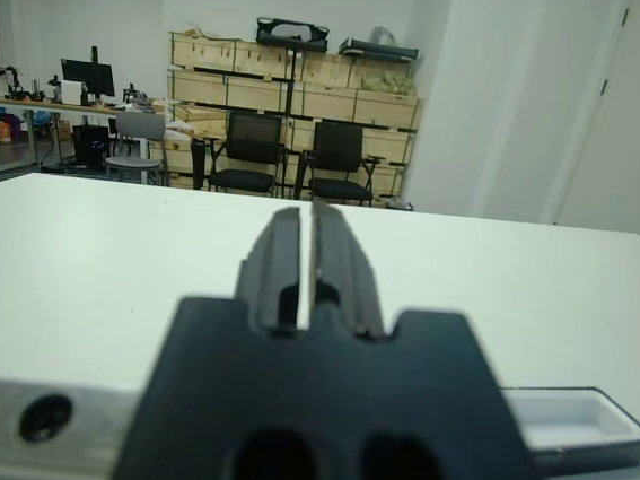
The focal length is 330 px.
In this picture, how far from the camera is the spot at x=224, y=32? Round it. 2.9 metres
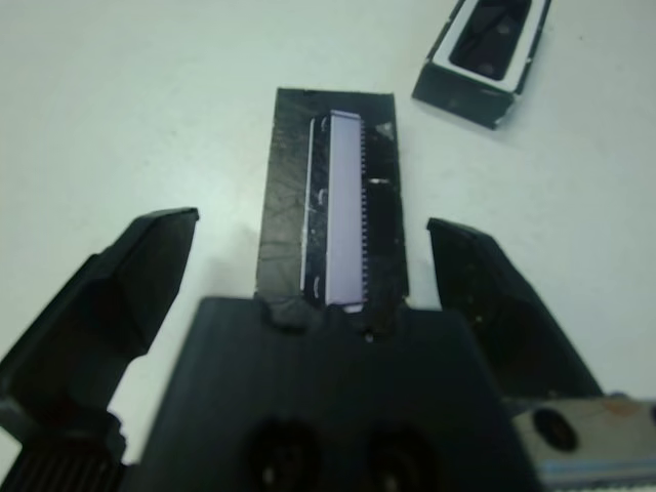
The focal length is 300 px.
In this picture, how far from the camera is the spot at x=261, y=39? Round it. 0.2 metres
